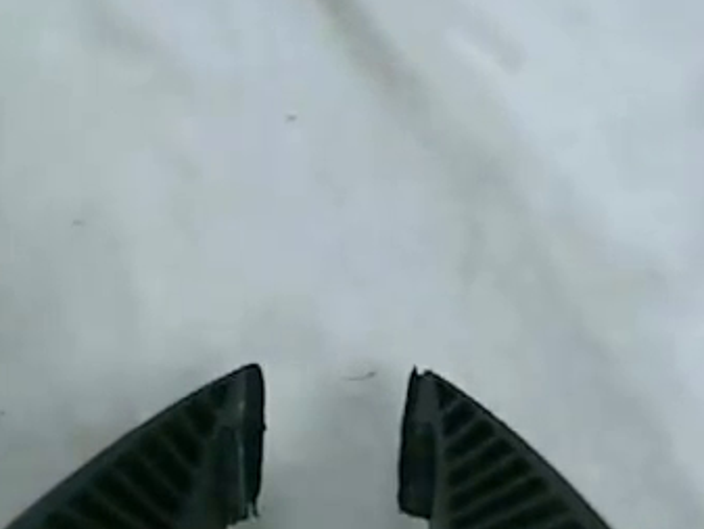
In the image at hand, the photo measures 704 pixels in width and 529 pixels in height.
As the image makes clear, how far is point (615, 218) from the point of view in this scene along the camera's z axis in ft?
0.536

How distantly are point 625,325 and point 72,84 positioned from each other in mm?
106

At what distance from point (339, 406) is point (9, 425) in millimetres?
59

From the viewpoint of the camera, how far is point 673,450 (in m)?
0.159

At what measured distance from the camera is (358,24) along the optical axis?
16.7cm

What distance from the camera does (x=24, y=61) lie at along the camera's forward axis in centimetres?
17.2

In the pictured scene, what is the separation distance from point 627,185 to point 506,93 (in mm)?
26

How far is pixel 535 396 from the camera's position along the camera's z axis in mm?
162

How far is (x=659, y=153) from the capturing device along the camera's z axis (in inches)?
6.47

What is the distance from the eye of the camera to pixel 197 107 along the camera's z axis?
0.553ft

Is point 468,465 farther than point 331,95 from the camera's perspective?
No

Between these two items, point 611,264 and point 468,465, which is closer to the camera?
point 468,465

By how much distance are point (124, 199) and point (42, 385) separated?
1.42 inches

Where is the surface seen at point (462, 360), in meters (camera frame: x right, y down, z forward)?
(0.019, 0.017, 0.163)

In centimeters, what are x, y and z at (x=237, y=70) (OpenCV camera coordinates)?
(-2.0, -3.5, 16.9)

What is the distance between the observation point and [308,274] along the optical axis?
0.165 m

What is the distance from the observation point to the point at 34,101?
17.1 centimetres

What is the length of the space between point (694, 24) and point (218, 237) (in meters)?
0.090

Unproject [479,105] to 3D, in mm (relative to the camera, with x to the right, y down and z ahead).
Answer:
(22, -28, 166)

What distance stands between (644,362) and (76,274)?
0.100 meters

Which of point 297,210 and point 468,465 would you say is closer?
point 468,465
